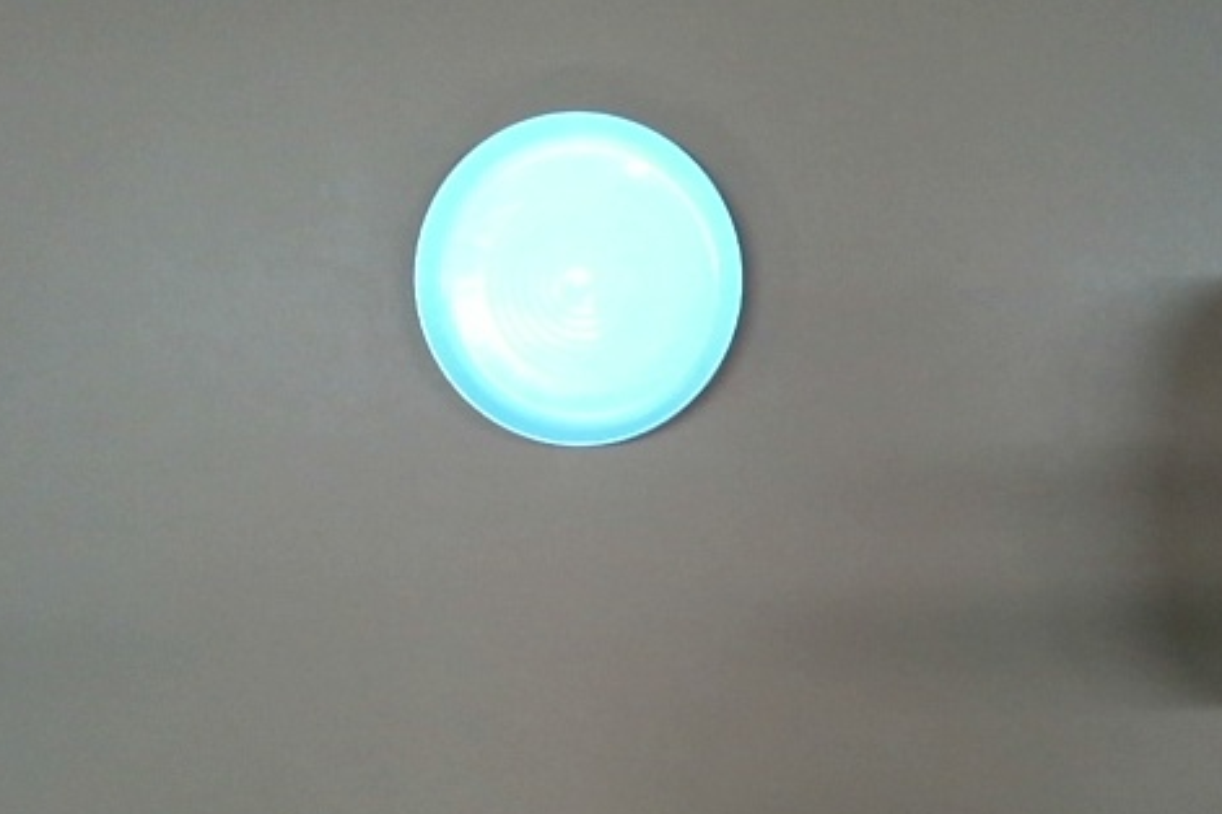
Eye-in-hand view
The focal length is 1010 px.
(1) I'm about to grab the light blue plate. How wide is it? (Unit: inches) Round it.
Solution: Around 7 inches
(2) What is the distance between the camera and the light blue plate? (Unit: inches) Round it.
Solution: Around 23 inches
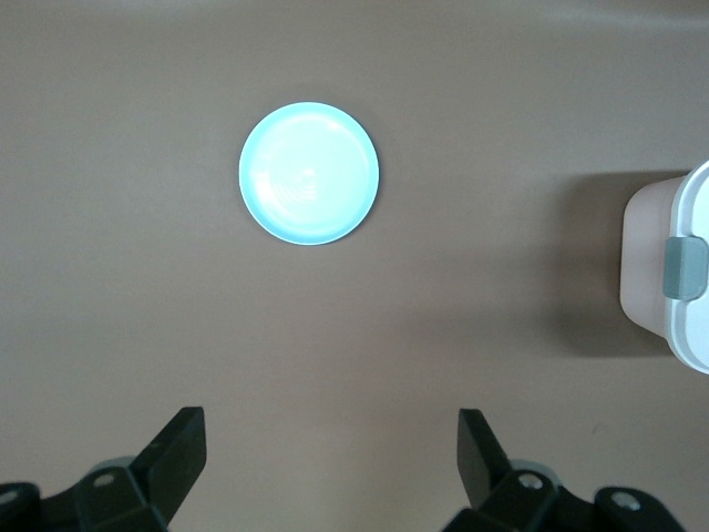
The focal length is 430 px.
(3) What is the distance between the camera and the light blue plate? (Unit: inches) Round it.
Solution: Around 23 inches
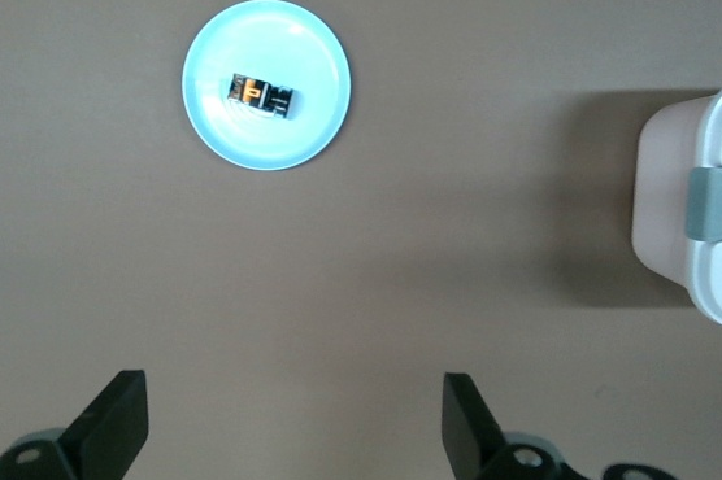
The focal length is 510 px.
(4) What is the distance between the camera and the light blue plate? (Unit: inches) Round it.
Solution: Around 22 inches
